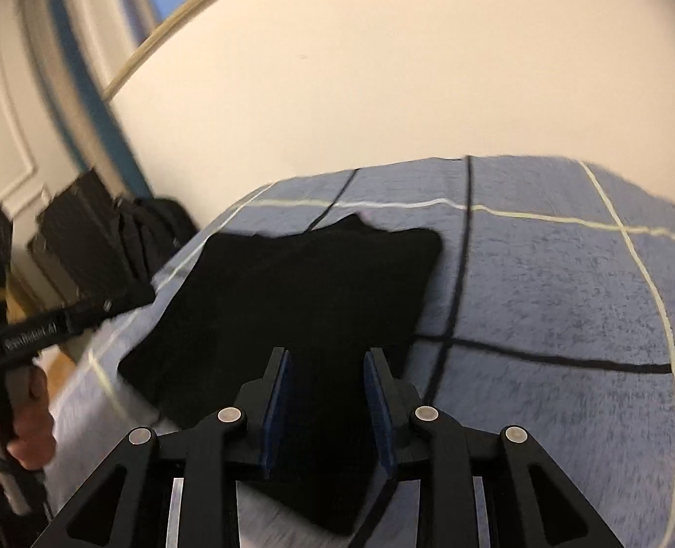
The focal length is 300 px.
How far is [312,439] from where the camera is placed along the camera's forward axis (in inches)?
4.98

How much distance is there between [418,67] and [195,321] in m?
0.470

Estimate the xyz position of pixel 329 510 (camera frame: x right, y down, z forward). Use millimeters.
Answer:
(-2, 108, 109)

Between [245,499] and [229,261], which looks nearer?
[245,499]

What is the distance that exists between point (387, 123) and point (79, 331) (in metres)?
0.523

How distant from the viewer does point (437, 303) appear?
7.41 inches

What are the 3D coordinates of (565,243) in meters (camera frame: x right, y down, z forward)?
(0.185, -0.026, 0.195)

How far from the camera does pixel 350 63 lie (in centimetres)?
43.1

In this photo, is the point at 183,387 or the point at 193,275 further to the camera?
the point at 193,275

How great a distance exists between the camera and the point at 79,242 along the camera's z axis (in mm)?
858

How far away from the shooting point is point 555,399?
0.383 feet

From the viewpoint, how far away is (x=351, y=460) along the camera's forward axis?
12.0 centimetres

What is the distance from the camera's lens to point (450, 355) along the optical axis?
0.158m

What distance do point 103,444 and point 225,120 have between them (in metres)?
0.699

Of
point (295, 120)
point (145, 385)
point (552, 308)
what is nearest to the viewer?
point (552, 308)

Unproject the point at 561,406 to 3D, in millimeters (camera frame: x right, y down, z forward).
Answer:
(115, 66, 113)

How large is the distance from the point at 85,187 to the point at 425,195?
1.191 meters

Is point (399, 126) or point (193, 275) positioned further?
point (399, 126)

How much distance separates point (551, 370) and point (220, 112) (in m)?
0.770

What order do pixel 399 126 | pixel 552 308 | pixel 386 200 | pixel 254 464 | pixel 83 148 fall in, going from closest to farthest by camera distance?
pixel 254 464 → pixel 552 308 → pixel 386 200 → pixel 399 126 → pixel 83 148

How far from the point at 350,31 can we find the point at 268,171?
0.389m

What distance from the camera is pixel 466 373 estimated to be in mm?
147

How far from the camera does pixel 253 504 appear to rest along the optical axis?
0.120 meters
